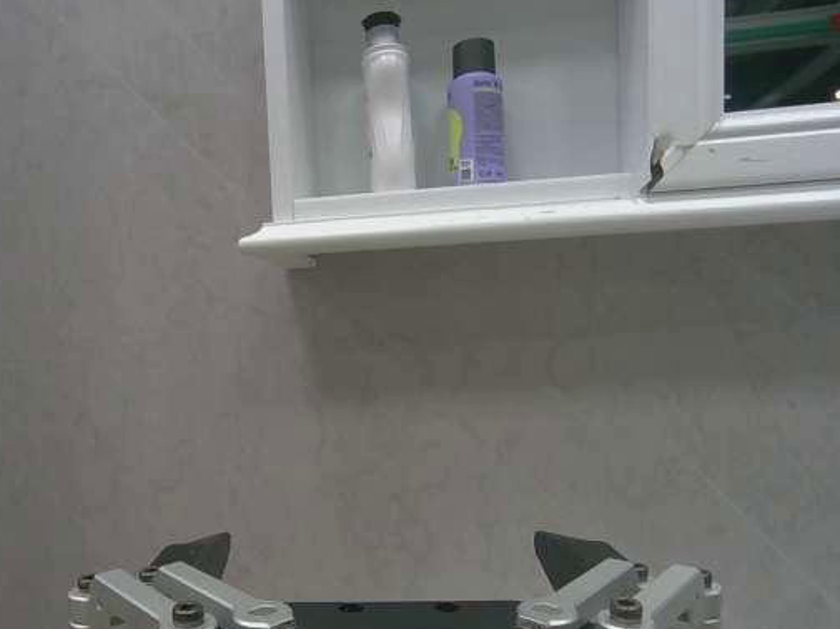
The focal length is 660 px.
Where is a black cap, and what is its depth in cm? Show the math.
Position in the image: (474, 54)
Edges: (453, 58), (494, 58)
Size in the image = 494 − 453 = 41 px
Actual size ≈ 3.1 cm
Depth = focal length × actual size ÷ size in the image = 660 × 3.1 ÷ 41 = 49.9 cm
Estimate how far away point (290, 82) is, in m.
0.498
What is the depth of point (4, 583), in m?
0.670
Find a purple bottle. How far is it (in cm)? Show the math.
Position in the image: (474, 94)
Edges: (450, 112), (503, 109)
Size in the image = √((503 − 450)² + (112 − 109)²) = 53 px
Actual size ≈ 4.0 cm
Depth = focal length × actual size ÷ size in the image = 660 × 4.0 ÷ 53 = 49.8 cm
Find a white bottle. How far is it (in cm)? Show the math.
Position in the image: (386, 62)
Edges: (366, 102), (409, 99)
Size in the image = √((409 − 366)² + (102 − 99)²) = 43 px
Actual size ≈ 3.3 cm
Depth = focal length × actual size ÷ size in the image = 660 × 3.3 ÷ 43 = 50.7 cm
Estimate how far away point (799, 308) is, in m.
0.524
